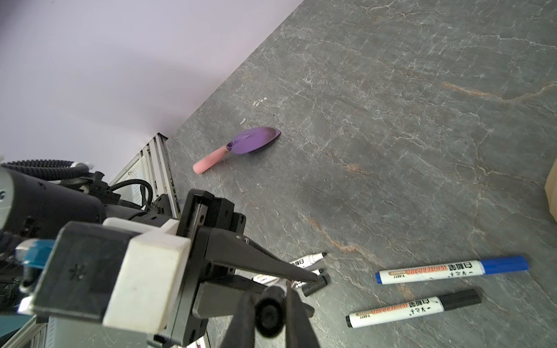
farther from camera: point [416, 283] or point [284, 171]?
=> point [284, 171]
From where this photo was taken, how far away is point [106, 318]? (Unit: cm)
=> about 7.7 centimeters
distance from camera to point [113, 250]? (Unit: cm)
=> about 8.2 centimeters
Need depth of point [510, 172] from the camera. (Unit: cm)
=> about 27.1 centimeters
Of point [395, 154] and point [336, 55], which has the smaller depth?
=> point [395, 154]
